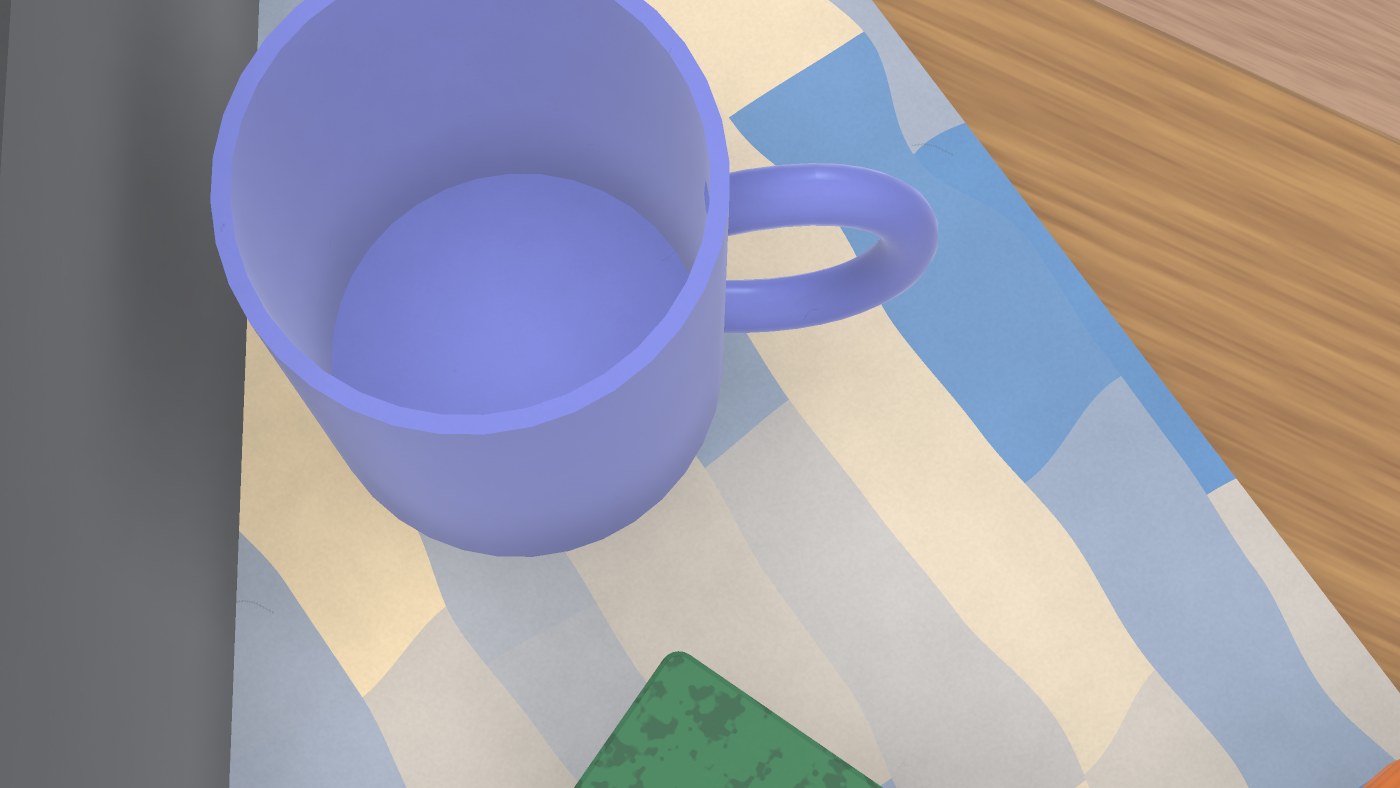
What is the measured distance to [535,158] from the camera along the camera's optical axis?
1.564 ft

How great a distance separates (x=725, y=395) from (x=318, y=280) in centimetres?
8.2

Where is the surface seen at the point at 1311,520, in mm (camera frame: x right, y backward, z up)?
(119, -476, -25)

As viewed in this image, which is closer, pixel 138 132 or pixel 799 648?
pixel 138 132

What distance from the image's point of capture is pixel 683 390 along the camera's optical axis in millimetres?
409

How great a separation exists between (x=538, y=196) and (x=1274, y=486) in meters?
0.155

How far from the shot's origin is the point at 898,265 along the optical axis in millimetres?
423

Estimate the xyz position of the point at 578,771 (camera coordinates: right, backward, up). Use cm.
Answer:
(-2.3, -46.3, -7.1)

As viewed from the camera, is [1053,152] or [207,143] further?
[1053,152]

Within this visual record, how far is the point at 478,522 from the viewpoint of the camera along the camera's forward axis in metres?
0.438

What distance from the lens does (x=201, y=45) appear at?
0.440m

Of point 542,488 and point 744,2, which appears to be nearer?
point 542,488

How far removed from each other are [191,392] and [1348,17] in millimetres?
853

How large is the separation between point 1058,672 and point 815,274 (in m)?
0.090

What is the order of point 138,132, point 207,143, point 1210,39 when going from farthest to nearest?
1. point 1210,39
2. point 207,143
3. point 138,132

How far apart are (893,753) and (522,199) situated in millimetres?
130

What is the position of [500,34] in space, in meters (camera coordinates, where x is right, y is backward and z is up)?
(-0.034, -0.414, 0.061)

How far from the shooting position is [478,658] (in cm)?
46.8

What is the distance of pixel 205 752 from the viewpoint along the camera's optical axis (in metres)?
0.440

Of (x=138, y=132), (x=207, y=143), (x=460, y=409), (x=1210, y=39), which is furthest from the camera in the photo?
(x=1210, y=39)

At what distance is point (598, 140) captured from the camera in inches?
17.93

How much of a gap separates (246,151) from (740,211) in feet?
0.256

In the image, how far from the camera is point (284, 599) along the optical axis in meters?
0.471
